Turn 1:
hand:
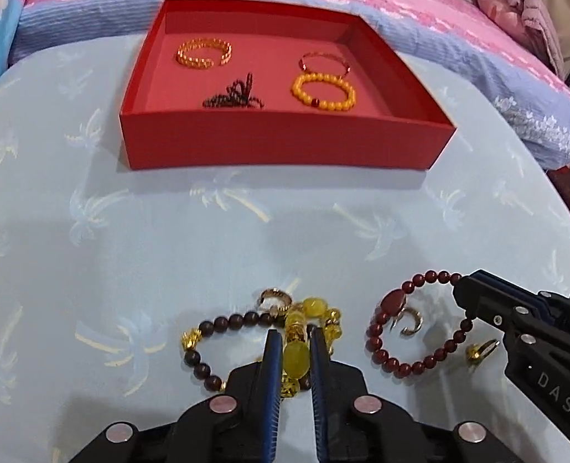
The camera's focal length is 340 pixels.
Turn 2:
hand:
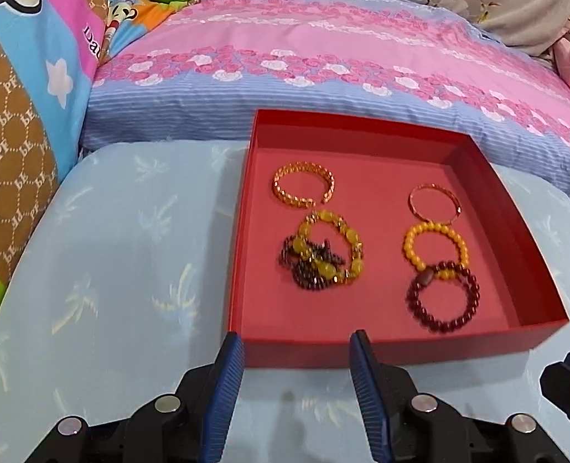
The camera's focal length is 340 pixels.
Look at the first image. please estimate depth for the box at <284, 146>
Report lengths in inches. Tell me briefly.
8.9 inches, roughly.
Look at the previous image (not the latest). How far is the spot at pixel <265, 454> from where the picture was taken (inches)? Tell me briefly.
Estimated at 2.3 inches.
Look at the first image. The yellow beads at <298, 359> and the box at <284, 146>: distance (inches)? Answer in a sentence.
The distance is about 6.0 inches.
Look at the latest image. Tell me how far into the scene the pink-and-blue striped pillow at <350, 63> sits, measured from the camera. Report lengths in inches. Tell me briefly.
Estimated at 18.7 inches.
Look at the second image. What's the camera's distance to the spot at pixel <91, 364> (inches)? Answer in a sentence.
The camera is 7.6 inches from the spot at pixel <91, 364>.
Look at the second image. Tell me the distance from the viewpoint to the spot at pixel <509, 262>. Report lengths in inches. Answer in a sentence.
That's 10.2 inches.
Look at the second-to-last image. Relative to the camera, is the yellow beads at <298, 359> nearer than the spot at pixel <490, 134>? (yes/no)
yes
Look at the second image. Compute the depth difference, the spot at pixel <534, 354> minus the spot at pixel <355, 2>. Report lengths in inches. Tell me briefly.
Something like -24.1 inches.
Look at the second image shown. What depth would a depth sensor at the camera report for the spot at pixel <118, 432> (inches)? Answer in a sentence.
Its depth is about 2.7 inches.
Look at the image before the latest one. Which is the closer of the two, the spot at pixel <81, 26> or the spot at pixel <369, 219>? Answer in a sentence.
It looks like the spot at pixel <369, 219> is nearer.
